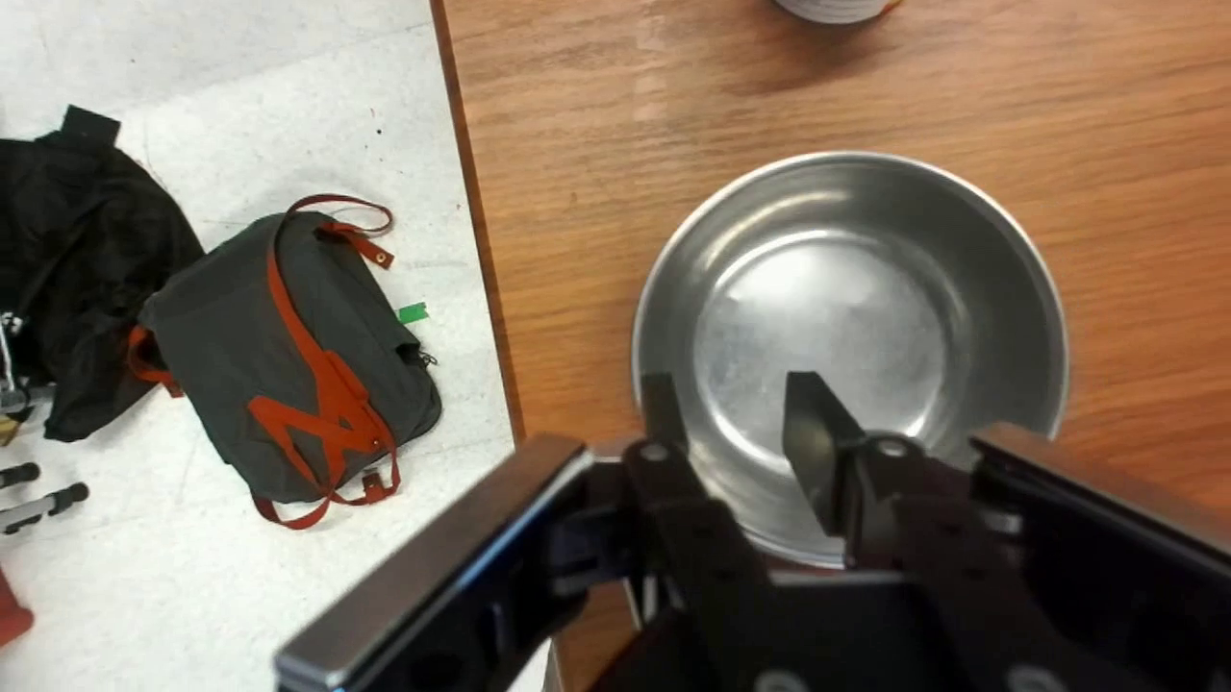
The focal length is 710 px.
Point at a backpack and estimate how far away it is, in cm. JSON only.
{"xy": [288, 355], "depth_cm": 92.9}
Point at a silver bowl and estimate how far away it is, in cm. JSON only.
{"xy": [826, 316], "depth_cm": 23.9}
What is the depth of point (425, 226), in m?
1.010
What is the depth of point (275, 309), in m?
0.922
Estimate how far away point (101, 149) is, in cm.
102.3
